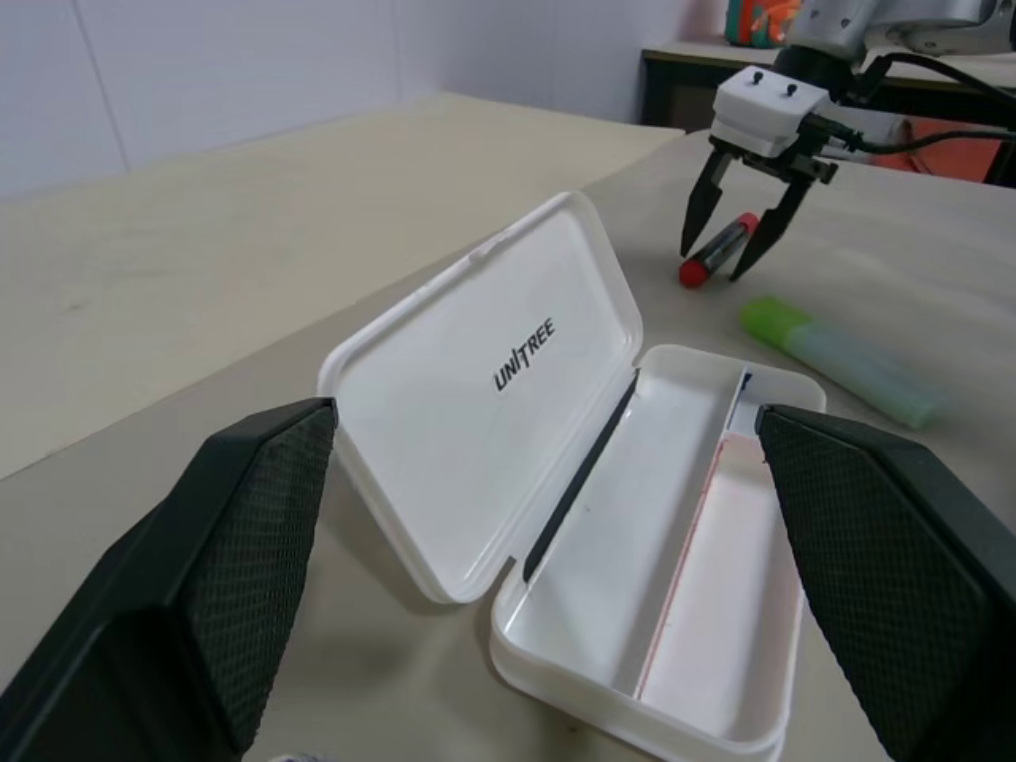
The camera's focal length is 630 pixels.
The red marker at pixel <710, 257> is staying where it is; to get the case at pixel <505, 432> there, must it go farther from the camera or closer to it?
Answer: farther
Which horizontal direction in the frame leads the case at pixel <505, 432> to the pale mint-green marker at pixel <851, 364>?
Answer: right
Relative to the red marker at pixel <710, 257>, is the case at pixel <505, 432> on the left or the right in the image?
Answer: left
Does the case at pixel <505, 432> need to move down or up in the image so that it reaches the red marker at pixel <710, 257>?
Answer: up
